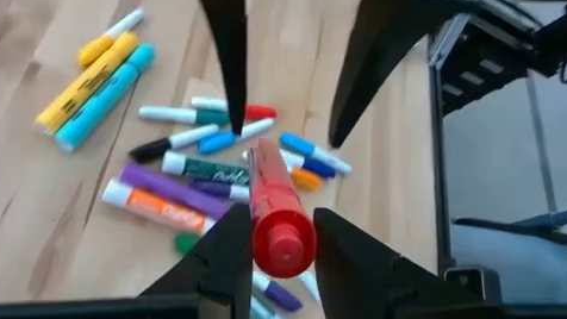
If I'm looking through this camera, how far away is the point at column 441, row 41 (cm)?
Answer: 56.7 centimetres
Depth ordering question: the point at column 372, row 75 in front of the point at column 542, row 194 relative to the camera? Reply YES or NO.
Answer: YES
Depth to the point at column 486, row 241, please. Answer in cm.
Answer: 75.4 centimetres
